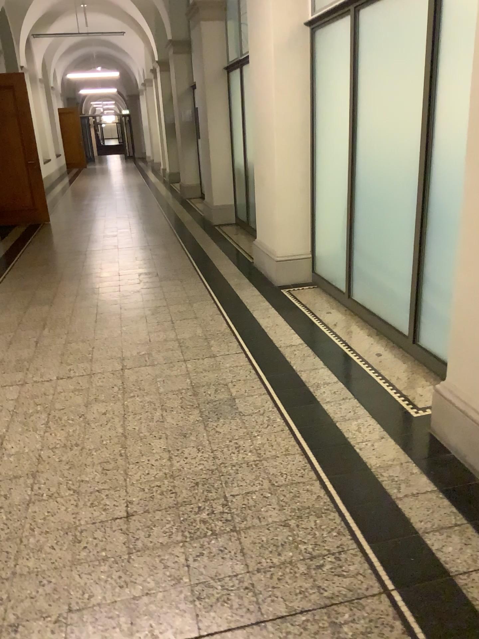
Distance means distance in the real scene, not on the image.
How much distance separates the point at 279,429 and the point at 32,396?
150 centimetres

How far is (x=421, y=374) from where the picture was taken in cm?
309

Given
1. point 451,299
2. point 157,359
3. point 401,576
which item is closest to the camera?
point 401,576

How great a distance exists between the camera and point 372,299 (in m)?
3.95

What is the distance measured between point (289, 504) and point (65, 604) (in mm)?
891

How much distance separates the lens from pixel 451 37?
8.57ft

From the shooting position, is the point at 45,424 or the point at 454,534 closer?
the point at 454,534

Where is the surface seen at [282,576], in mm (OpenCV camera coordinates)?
(140, 876, 1796)

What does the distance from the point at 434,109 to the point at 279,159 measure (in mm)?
1996

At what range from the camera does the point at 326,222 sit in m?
4.76

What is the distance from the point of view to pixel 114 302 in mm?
4684

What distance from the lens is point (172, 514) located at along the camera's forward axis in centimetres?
212

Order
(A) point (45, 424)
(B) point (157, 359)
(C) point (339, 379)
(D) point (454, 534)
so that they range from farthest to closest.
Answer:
(B) point (157, 359) > (C) point (339, 379) > (A) point (45, 424) > (D) point (454, 534)

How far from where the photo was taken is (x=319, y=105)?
4.63 m

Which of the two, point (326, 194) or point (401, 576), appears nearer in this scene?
point (401, 576)

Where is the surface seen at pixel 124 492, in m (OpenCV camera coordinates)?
(-0.49, 0.74, 2.26)

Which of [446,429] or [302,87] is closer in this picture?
[446,429]

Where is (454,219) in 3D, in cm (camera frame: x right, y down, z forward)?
(104, -48, 259)

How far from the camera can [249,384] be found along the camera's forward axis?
3.14m

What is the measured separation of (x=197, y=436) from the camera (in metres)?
2.63

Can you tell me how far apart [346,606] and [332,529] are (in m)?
0.34

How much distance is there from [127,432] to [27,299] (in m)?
2.71

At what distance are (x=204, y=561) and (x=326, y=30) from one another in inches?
164
